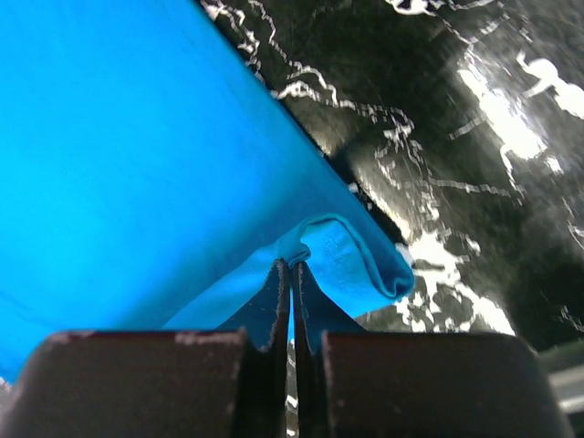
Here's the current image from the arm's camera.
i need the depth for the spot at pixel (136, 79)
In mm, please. 191 millimeters
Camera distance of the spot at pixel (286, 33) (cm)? 15.8 centimeters
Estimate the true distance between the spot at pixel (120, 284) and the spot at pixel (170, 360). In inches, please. 11.7 inches
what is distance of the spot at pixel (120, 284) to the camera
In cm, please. 29.6 centimeters
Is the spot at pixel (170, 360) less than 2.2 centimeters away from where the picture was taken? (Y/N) N
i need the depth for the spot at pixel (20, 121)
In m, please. 0.233 meters
